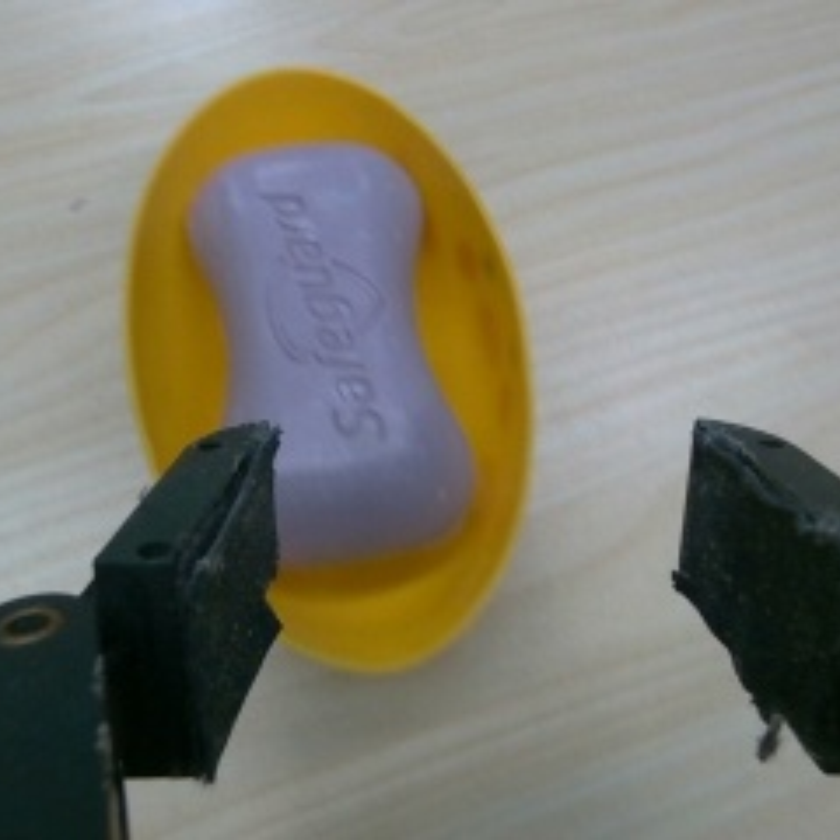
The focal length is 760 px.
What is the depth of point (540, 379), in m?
0.206
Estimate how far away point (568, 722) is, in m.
0.179
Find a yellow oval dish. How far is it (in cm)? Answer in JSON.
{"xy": [376, 610], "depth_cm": 14.3}
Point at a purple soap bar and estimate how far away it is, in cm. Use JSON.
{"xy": [302, 225], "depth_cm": 15.2}
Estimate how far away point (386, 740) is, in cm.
17.5
